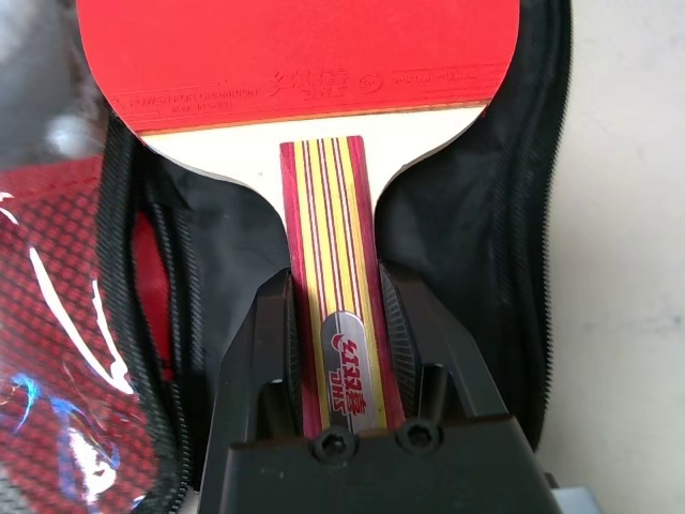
Let me know the depth of the striped wooden handle at 329,246.
[A] 5 cm [B] 8 cm [C] 13 cm [D] 3 cm

C

Where along the depth axis is the point at 189,239, counting from the camera?
[A] 32 cm [B] 15 cm

B

If you measured straight from the point at 276,44 to the striped wooden handle at 329,246 with a ruler, what would you get?
[A] 7 cm [B] 3 cm [C] 2 cm

A

Depth estimate for the point at 261,193, please.
[A] 7 cm [B] 13 cm

B

